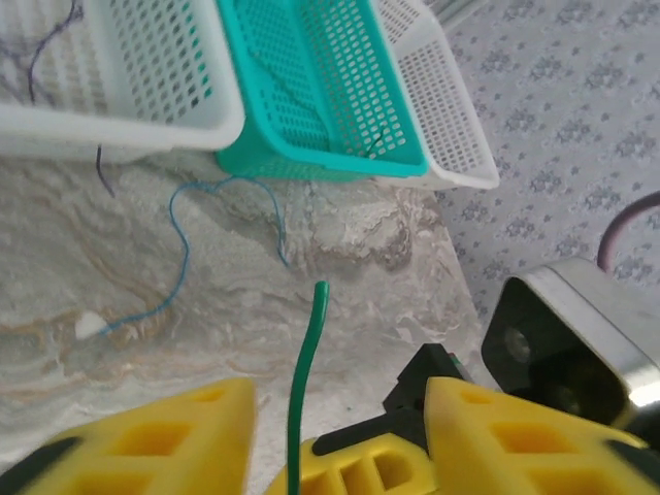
> How far from the camera would you say the spot at pixel x=567, y=402 is, in millimetres? A rough figure will do.
103 millimetres
> What's the distance from my viewpoint to the spot at pixel x=266, y=184, in millimetres? A rough figure will do.
429 millimetres
> how far the spot at pixel x=332, y=284 from the spot at pixel x=124, y=453
I need it in millimetres. A rough figure will do.
389 millimetres
> Is it the spot at pixel x=332, y=284 or the spot at pixel x=124, y=453 that's closer to the camera?
The spot at pixel x=124, y=453
> Estimate the distance between the camera and the spot at pixel x=634, y=332. I need it in millimetres. A rough figure will do.
92 millimetres
> Estimate the real-world distance between the spot at pixel x=634, y=332 and the spot at pixel x=566, y=444. I need it in millimetres. A rough figure will do.
44 millimetres
> Give the depth of the spot at pixel x=471, y=212 relative to the camera. I need it in millimetres. A rough figure will do.
756 millimetres
